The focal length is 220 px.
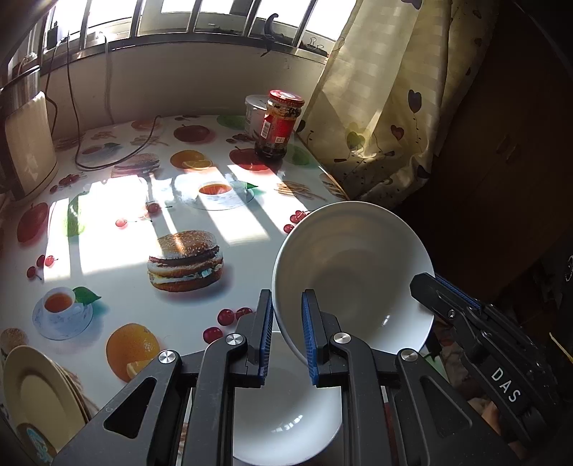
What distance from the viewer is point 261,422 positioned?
16.1 centimetres

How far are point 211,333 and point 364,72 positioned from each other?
0.591 meters

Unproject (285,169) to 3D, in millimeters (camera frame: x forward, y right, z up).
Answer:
(415, 1, 139)

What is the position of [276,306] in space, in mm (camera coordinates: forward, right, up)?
(107, -4, -33)

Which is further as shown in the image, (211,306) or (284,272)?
(211,306)

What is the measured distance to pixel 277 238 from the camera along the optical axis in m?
0.306

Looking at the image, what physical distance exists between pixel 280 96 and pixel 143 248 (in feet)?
1.046

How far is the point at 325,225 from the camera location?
0.141m

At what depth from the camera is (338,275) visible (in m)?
0.154

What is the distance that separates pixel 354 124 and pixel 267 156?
25.0cm

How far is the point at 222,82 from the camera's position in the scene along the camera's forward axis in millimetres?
437

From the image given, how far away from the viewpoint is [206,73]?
0.399 m

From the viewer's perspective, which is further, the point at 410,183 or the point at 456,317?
the point at 410,183

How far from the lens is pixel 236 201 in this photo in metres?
0.325

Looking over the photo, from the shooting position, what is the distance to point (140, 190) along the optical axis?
0.280m

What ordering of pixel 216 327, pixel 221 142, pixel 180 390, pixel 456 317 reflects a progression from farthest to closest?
1. pixel 221 142
2. pixel 216 327
3. pixel 456 317
4. pixel 180 390

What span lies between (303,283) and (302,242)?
1.03 inches

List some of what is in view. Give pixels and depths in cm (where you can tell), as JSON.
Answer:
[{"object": "white bowl", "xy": [353, 272], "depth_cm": 15.7}, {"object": "curtain", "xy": [387, 100]}, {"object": "fruit-and-burger print cloth", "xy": [118, 247], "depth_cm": 21.9}, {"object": "red-lidded jar", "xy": [281, 124], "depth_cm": 35.6}]
